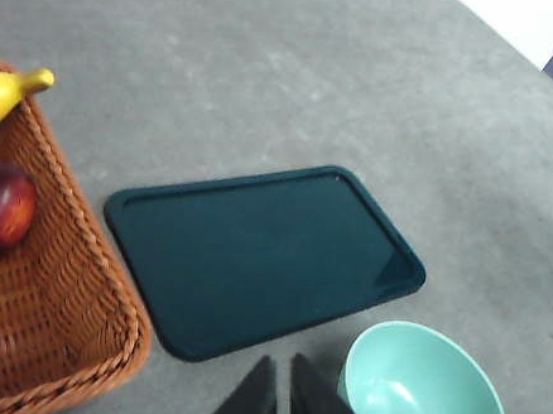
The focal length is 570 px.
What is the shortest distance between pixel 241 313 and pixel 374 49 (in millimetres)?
561

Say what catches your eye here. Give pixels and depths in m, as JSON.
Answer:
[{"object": "green bowl", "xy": [424, 403], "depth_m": 0.425}, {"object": "desk", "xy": [288, 81], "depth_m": 0.714}, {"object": "dark tray", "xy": [261, 254], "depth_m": 0.488}, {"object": "wicker basket", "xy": [80, 297], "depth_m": 0.360}]

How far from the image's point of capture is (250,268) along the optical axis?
472 millimetres

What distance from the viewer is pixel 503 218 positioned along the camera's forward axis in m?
0.668

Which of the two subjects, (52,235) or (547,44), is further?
(547,44)

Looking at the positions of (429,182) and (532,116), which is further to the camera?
(532,116)

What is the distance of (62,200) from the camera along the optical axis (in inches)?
15.12

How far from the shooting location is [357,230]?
556 millimetres

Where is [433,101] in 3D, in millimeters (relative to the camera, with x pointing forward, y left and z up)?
(816, -222, 149)

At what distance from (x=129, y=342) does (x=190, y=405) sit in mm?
83

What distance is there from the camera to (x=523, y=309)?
564 mm

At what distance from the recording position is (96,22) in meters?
0.656

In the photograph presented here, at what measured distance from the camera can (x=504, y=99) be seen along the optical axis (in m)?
0.908

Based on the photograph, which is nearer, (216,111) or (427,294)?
(427,294)

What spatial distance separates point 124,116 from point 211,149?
0.088 m

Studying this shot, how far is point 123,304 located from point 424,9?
35.74 inches

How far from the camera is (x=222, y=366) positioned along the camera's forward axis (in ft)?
1.327

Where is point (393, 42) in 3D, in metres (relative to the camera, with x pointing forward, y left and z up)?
(0.910, -0.183, 0.258)
